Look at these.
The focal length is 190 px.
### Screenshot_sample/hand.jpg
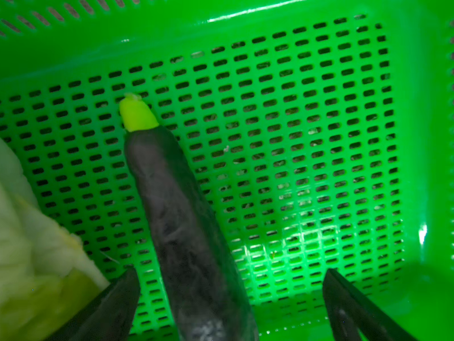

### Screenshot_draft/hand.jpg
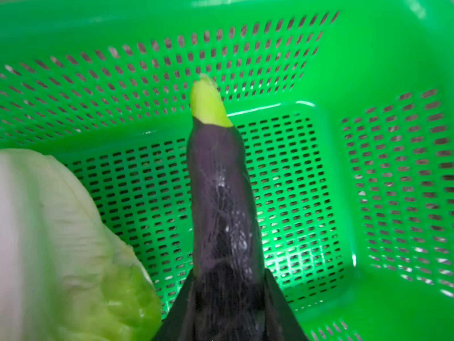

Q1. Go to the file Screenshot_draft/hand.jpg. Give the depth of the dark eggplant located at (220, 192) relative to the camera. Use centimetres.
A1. 7

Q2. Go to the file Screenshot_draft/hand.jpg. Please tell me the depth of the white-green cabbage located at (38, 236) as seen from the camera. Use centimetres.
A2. 10

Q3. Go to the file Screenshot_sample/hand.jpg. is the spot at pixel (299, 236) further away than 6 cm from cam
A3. Yes.

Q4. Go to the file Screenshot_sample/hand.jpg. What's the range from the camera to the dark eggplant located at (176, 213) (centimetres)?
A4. 9

